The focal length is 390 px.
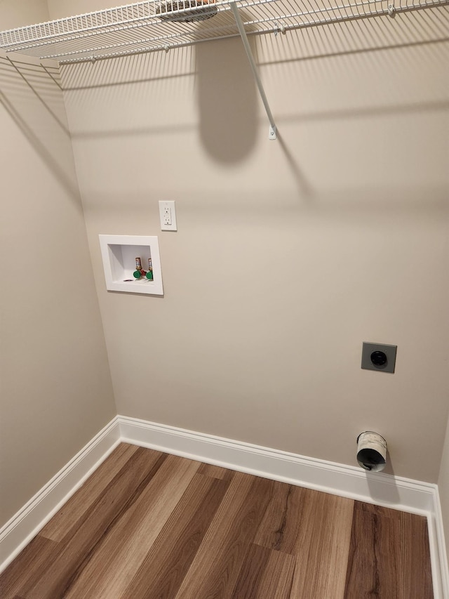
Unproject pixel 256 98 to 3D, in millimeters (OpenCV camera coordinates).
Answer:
(107, -671, 1315)

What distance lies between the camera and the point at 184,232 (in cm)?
156

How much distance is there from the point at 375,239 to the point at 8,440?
1491mm

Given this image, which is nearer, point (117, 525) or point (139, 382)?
point (117, 525)

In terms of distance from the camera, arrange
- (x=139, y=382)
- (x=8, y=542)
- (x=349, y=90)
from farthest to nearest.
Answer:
(x=139, y=382), (x=8, y=542), (x=349, y=90)

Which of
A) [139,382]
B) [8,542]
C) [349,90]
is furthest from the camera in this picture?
[139,382]

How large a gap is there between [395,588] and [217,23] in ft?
6.32

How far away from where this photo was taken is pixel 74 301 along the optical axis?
1.71 metres

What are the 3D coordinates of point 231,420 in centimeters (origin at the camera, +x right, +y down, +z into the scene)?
(3, 56, 180)

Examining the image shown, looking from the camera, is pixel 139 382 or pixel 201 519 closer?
pixel 201 519

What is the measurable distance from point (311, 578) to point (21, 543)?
110 centimetres

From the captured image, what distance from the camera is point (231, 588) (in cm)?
134

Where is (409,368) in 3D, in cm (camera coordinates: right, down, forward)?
(66, 25, 141)

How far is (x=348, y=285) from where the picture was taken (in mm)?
1395

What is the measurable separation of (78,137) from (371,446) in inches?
65.7

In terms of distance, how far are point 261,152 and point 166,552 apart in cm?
150

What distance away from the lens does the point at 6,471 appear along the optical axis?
145 cm

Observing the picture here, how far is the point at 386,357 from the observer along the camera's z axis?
1.42m

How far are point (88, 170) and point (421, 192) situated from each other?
1268 millimetres

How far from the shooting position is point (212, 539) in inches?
59.5

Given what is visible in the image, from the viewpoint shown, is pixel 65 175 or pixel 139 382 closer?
pixel 65 175

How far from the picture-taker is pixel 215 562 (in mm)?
1428

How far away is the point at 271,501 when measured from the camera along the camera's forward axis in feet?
5.46
